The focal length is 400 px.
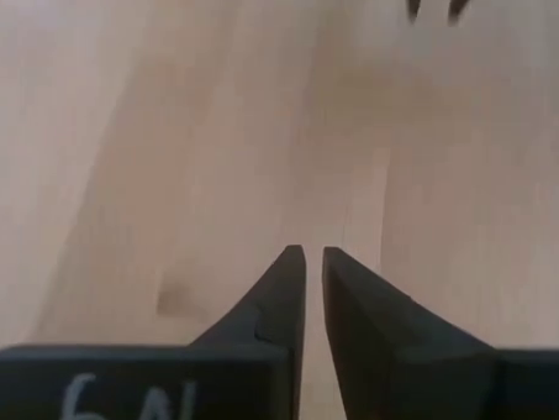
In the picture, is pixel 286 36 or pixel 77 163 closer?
pixel 77 163

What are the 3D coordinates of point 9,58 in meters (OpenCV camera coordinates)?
(-0.142, -0.080, 0.205)

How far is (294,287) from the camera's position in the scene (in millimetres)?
80

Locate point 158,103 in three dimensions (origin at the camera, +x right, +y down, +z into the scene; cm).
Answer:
(-6.2, -5.5, 20.4)

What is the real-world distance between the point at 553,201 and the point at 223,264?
169 mm

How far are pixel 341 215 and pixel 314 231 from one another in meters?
0.016

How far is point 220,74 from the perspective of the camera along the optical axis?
0.214 metres

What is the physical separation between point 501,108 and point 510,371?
228 mm

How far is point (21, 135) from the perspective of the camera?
0.190m

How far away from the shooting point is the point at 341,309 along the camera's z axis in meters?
0.087

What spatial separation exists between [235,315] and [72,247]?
0.134 metres

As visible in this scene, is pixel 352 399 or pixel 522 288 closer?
pixel 352 399

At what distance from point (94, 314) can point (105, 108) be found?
0.335 feet

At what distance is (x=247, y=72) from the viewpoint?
0.709 feet

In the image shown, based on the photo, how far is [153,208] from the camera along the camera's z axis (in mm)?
183

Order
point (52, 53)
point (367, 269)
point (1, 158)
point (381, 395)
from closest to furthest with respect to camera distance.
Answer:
1. point (381, 395)
2. point (367, 269)
3. point (1, 158)
4. point (52, 53)

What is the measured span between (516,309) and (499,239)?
3.3 centimetres

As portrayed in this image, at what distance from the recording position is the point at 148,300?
168 mm

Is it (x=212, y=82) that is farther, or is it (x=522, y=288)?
(x=212, y=82)

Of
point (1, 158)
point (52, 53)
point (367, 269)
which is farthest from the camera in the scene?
point (52, 53)

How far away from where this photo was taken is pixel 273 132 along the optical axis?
0.204 meters

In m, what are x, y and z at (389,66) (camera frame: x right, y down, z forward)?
(0.063, -0.082, 0.228)

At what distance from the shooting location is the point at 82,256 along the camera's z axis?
17.2cm
